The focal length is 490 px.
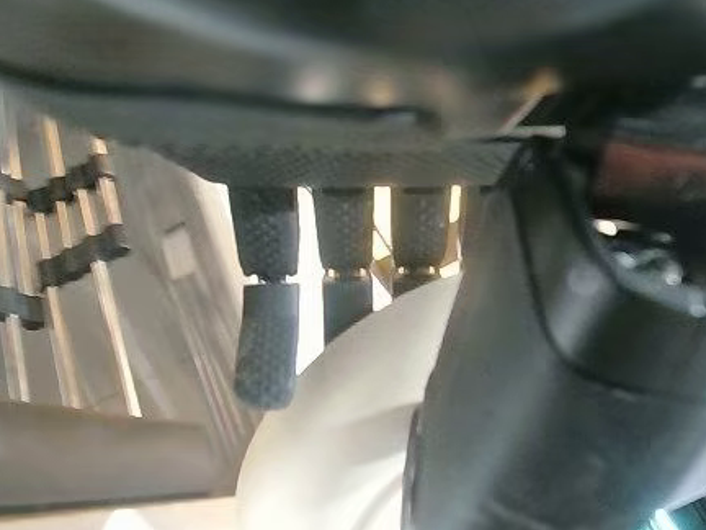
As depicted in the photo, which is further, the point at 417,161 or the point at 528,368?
the point at 417,161

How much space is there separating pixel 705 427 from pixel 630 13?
47 millimetres

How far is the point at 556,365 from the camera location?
0.170 feet

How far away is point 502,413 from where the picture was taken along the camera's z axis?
0.206 feet

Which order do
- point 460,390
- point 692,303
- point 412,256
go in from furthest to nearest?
point 412,256
point 460,390
point 692,303

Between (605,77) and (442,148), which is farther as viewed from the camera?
(442,148)

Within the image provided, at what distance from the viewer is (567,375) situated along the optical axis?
5.2cm

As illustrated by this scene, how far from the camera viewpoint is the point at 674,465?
58mm

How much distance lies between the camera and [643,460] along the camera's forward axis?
5.7cm

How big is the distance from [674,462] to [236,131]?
0.241 ft

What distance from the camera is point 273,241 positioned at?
131 mm

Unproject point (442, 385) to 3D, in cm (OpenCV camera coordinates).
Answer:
(1.4, 1.9, 7.6)

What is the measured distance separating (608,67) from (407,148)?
0.094 ft

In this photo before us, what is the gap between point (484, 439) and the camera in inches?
2.69

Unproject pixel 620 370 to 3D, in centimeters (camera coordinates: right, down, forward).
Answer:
(2.9, 1.1, 4.9)

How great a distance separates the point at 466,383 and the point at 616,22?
0.05m

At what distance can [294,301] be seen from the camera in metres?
0.14

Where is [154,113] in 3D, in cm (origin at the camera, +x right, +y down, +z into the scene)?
(-2.5, -1.9, 6.9)

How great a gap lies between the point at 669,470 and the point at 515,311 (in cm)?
3.2

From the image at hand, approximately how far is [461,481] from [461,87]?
6.1 centimetres

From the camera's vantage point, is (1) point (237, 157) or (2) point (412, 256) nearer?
(1) point (237, 157)

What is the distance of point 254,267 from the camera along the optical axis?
0.13m

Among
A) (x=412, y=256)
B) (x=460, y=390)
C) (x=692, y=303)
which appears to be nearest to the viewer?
(x=692, y=303)
